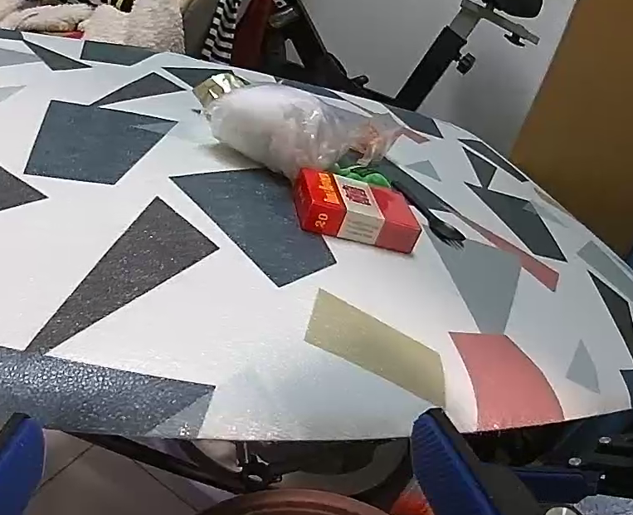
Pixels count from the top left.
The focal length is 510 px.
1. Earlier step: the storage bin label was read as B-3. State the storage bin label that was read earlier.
The storage bin label was read as B-3.
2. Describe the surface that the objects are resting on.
They rest on a white tabletop patterned with grey, black, red and beige geometric shapes.
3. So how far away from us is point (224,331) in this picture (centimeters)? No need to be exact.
24
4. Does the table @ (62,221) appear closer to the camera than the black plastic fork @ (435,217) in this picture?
yep
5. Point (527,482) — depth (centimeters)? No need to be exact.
22
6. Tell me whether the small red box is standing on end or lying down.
The small red box is lying down.
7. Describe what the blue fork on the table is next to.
The fork is black rather than blue, and it lies next to a red box with a pale band.
